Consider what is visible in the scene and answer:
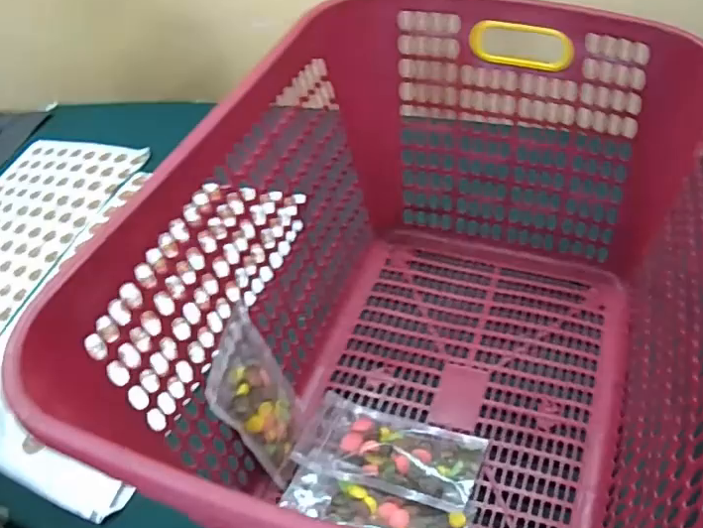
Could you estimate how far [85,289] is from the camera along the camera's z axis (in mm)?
359

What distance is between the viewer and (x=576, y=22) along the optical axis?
1.803 feet

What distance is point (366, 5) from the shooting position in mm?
582

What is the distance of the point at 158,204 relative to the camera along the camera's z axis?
415 millimetres

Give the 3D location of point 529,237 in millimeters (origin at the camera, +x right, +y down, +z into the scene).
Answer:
(214, -36, 718)

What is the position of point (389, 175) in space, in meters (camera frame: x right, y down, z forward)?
(0.045, -0.106, 0.723)

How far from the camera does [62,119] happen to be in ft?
3.73

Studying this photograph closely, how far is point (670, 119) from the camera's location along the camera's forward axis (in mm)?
540

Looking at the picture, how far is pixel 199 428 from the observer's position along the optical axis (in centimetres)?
46.9

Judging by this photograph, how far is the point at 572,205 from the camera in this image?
2.180 ft

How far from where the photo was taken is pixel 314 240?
2.086ft

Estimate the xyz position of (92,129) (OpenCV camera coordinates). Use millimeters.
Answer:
(-491, -272, 1079)
